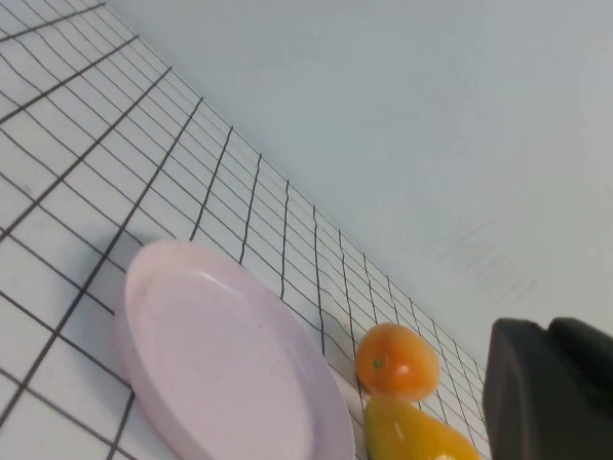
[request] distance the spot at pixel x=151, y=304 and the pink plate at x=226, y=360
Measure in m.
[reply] 0.060 metres.
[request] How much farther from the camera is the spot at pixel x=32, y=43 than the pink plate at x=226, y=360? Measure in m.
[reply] 0.107 metres.
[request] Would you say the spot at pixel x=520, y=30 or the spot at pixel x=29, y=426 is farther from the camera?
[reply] The spot at pixel x=520, y=30.
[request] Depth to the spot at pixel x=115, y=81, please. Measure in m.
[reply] 0.573 metres.
